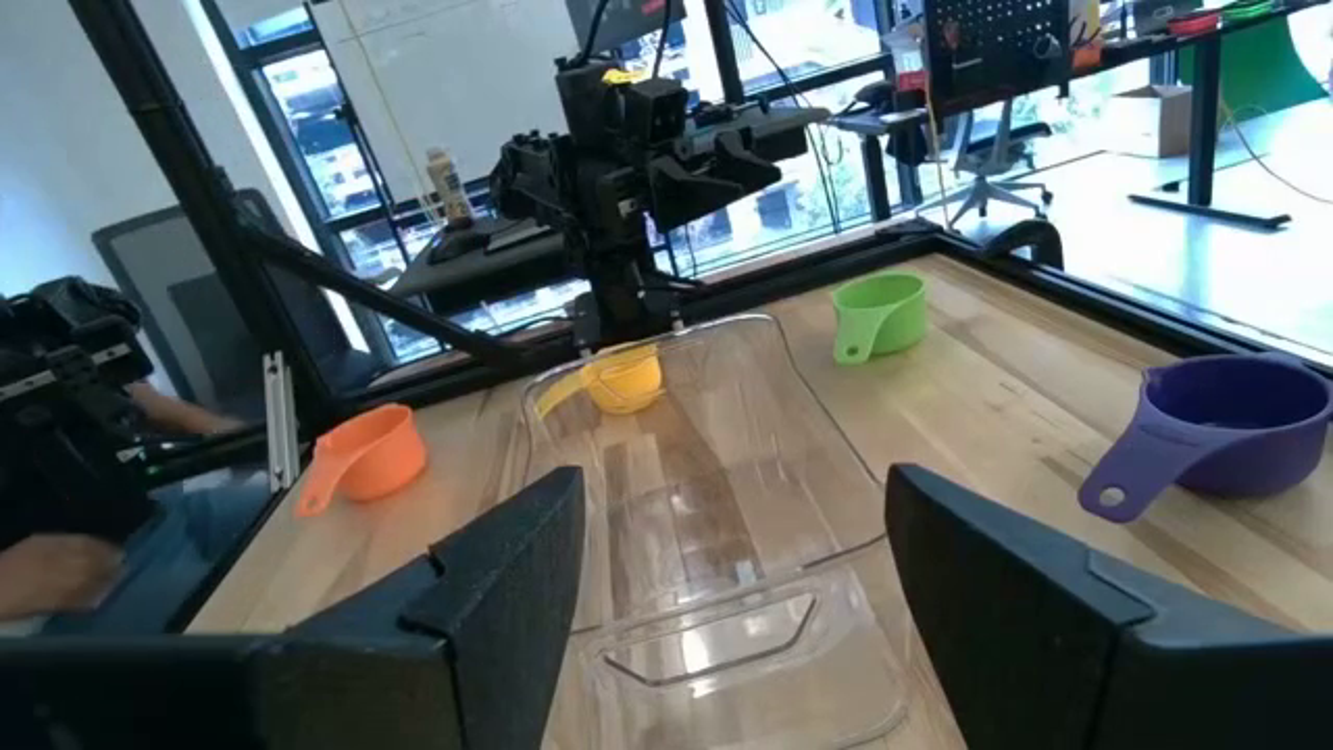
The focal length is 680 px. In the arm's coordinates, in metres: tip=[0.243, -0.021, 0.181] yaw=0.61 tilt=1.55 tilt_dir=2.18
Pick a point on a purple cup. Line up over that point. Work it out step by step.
Purple cup: at (1246, 434)
Spot straight below the gripper: below the image
Offset right in the image ≈ 0.222 m
Offset up in the image ≈ 0.180 m
Image right, in the arm's axes = (cos(yaw), sin(yaw)) = (cos(0.61), sin(0.61)) = (0.820, 0.573)
Image up, in the arm's axes = (-sin(yaw), cos(yaw)) = (-0.573, 0.820)
Move = offset right · image right + offset up · image up = 0.222 · (0.820, 0.573) + 0.180 · (-0.573, 0.820) = (0.079, 0.275) m
Goal = tip + move = (0.243, -0.021) + (0.079, 0.275) = (0.322, 0.254) m
Length of the move = √(0.079² + 0.275²) = 0.286 m
Lined up before the move (within 0.02 m)? 0.286 ≥ 0.02, so no
